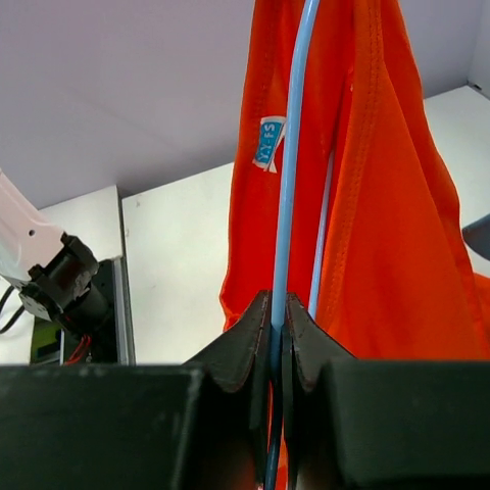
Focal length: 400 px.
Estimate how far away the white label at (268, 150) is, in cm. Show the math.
True size ≈ 2.5 cm
Edges: (264, 170), (275, 117)
Size in the image = √((275 - 264)² + (170 - 117)²) = 54 px
Distance from the camera = focal length · true size / size in the image = 400 · 2.5 / 54 = 18.5 cm
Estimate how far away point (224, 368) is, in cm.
7.7
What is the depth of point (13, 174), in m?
0.668
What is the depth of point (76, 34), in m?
0.558
